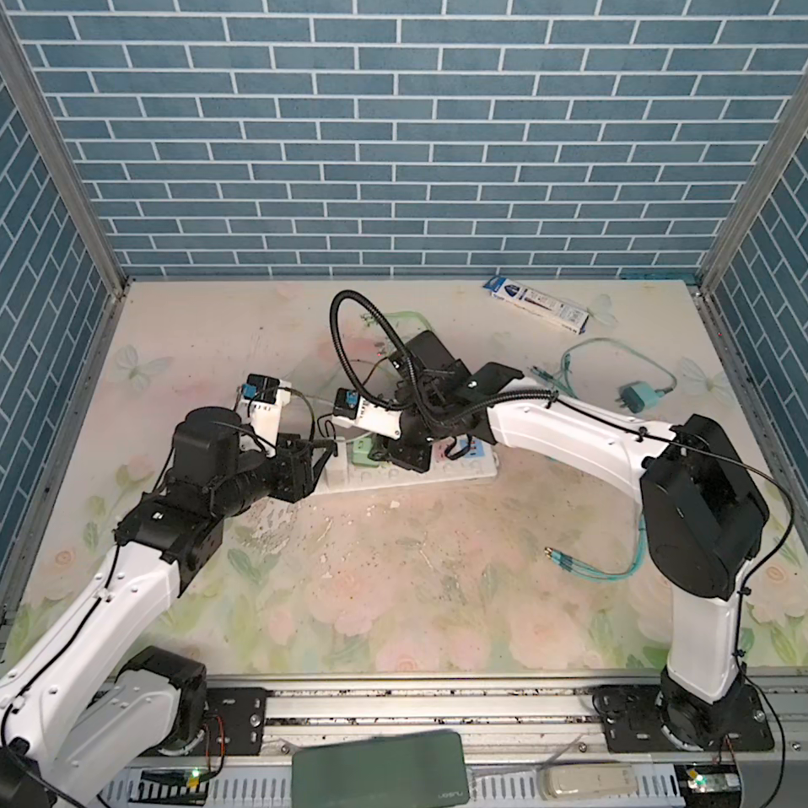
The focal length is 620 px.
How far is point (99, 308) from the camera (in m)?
1.246
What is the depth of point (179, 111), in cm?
100.2
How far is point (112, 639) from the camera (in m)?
0.488
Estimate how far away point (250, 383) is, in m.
0.724
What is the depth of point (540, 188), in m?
1.119
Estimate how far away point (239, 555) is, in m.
0.889
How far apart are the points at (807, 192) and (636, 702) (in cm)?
80.2
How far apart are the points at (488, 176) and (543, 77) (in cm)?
18.9
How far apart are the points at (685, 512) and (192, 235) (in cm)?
99.9
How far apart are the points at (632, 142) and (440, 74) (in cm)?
35.2
